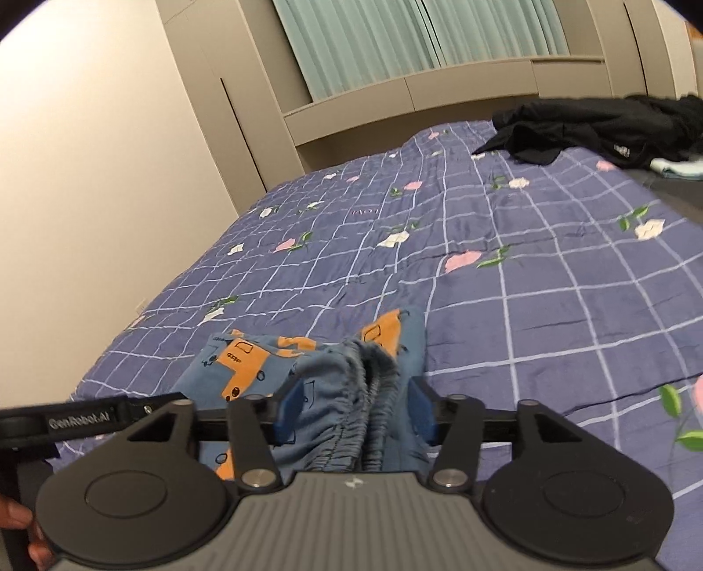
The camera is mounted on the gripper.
How far is pixel (413, 550) from me, looking through this camera? (in centimeters)
3.8 cm
Give the 3D distance separating pixel (413, 550) and pixel (544, 266). (in centimeters)
29.8 cm
Find the distance between pixel (93, 261) and the camera. (in centimeters)
104.6 cm
Compare the depth of pixel (544, 266) and pixel (547, 117). Which is farther?
pixel (547, 117)
